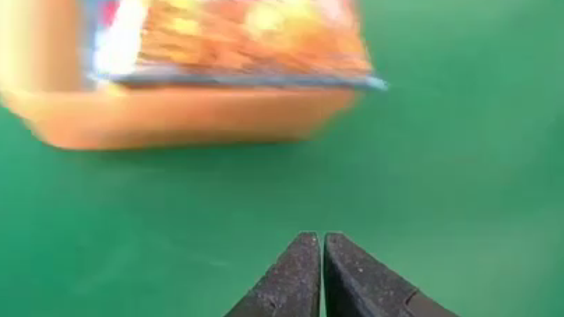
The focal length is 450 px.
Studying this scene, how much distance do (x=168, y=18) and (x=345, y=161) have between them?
5.57 inches

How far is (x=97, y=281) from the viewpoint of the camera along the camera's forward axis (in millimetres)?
224

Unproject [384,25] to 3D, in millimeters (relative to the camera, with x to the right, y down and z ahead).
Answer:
(81, -104, 360)

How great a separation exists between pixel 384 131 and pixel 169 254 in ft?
0.546

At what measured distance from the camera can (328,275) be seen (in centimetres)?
9.1

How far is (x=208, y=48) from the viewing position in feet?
0.713

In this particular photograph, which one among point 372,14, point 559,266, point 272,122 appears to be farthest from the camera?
point 372,14

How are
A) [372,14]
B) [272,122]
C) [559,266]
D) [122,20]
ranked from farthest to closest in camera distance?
[372,14], [559,266], [272,122], [122,20]

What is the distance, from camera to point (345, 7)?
230mm

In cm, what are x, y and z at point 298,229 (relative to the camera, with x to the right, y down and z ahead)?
(0.9, 4.2, 26.6)

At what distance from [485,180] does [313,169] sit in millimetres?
131

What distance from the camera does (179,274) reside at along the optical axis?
0.776 ft

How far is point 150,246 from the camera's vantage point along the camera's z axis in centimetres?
23.9

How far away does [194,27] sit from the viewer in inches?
8.61

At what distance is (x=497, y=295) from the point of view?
28.5 centimetres

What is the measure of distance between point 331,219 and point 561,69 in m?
0.280

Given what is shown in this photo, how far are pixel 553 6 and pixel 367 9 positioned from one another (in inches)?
8.42

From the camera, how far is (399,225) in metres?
0.286

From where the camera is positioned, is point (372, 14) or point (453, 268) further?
point (372, 14)

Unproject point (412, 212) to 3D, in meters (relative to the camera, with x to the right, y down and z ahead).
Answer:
(0.085, 0.036, 0.293)

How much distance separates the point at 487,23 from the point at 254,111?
0.270 m

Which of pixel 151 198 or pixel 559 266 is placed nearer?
pixel 151 198

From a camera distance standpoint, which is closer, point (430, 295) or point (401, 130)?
point (430, 295)
